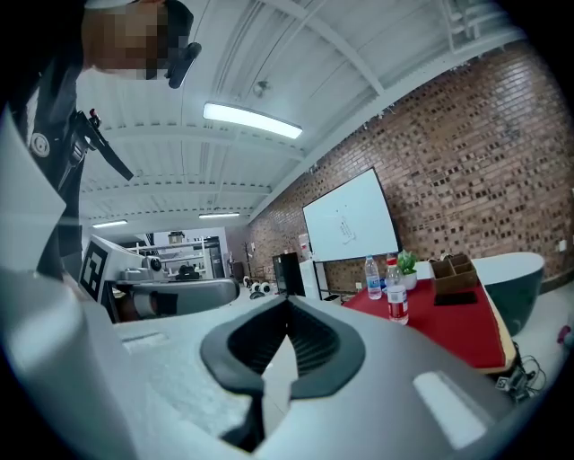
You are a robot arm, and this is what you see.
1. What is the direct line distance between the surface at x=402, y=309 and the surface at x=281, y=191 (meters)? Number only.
3.19
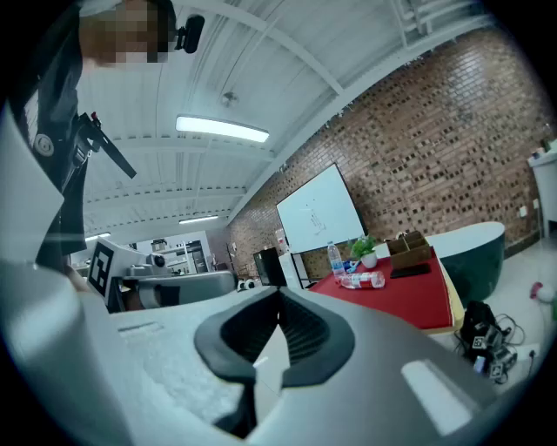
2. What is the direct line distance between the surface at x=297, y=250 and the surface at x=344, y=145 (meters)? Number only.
1.68
